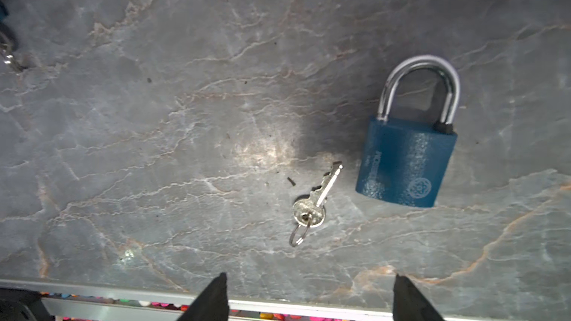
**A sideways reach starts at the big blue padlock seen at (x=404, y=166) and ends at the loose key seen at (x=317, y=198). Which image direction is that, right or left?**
left

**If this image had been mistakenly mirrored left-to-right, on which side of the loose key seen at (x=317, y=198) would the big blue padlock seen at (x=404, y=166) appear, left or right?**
left

